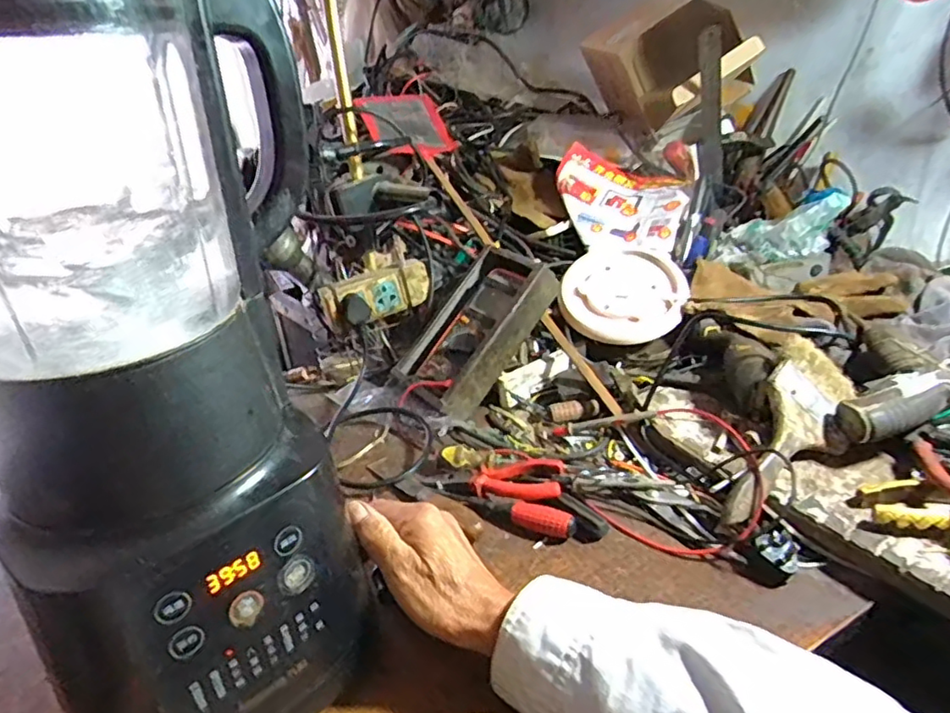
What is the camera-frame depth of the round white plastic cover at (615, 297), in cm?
80.2
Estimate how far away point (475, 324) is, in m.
0.73
